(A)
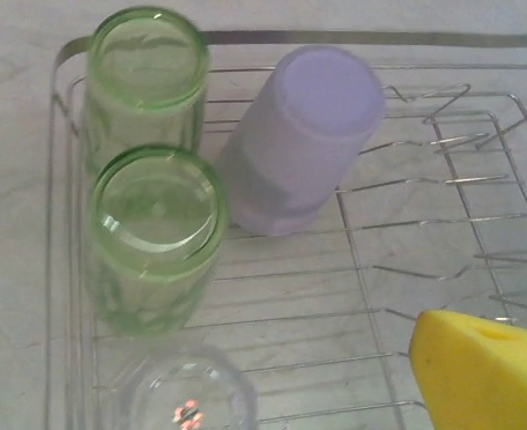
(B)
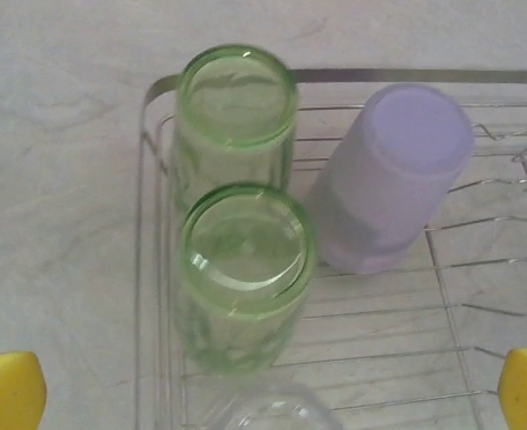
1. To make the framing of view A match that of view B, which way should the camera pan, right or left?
left
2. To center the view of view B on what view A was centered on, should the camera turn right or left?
right
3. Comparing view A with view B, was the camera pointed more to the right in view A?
yes
